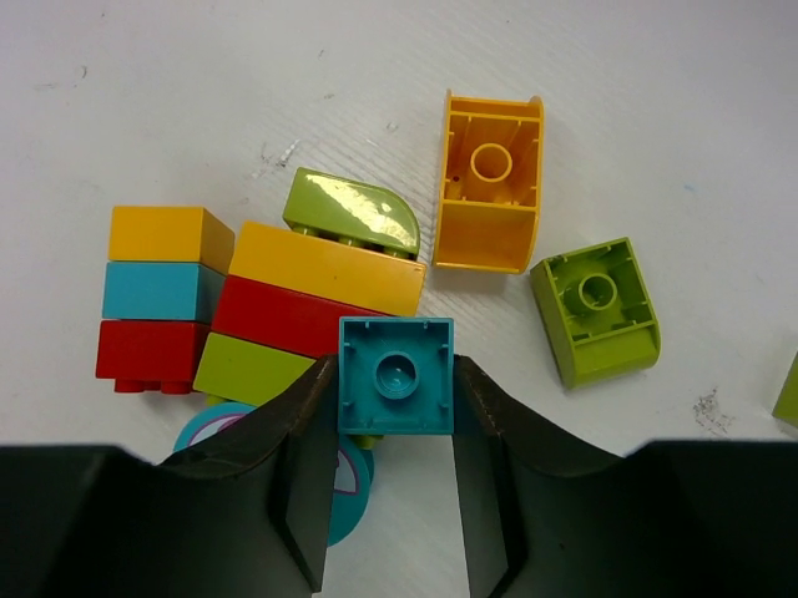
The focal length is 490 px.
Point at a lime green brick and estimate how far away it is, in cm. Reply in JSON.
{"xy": [594, 304], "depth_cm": 17.2}
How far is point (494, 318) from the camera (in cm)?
18.7
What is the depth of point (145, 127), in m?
0.200
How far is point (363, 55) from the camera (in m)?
0.204
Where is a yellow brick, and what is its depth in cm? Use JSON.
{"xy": [147, 233], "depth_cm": 16.1}
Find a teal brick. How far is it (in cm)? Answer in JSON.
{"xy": [142, 289], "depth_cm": 15.8}
